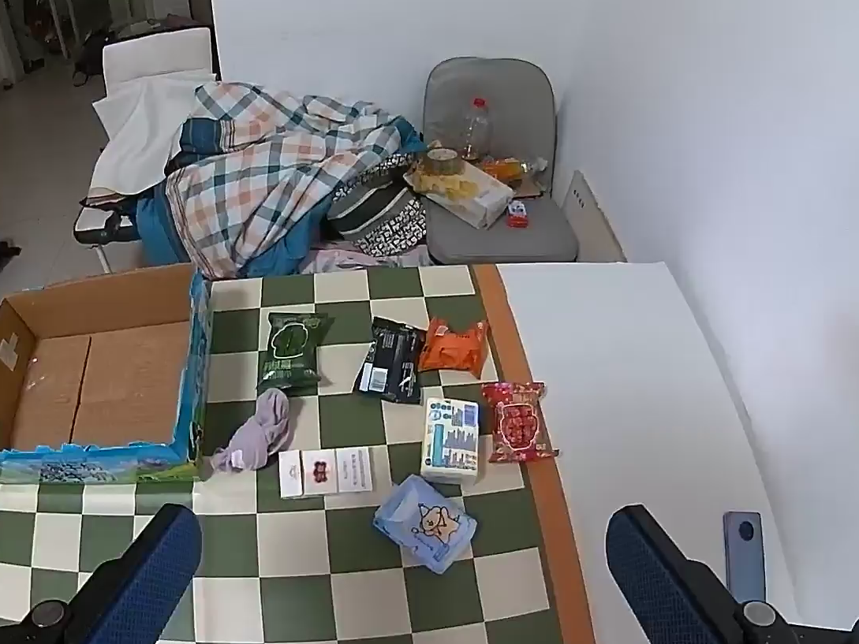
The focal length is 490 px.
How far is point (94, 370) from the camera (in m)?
0.606
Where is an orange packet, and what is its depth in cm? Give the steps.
Location: (454, 347)
Edge pixels: (424, 342), (487, 350)
Size in the image = √((487 - 424)² + (350 - 342)²) = 64 px
Actual size ≈ 8.6 cm
Depth = focal length × actual size / size in the image = 490 × 8.6 / 64 = 65.8 cm
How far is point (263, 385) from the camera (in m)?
0.597
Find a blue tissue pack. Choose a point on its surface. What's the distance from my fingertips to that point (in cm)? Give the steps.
Where the fingertips would meet: at (407, 503), depth ≈ 12.9 cm
Blue tissue pack: at (427, 530), depth ≈ 51.6 cm
Forward = object depth - fingertip depth = 51.6 - 12.9 = 38.7 cm
Right of the fingertips ≈ 2.5 cm
Down from the fingertips ≈ 14.1 cm
Total distance = √(forward² + right² + down²) = √(38.7² + 2.5² + 14.1²) = 41.3 cm
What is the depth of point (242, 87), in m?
1.149
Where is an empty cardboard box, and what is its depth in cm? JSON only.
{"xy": [91, 386], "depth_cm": 59.3}
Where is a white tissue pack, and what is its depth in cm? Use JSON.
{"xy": [450, 441], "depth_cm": 55.8}
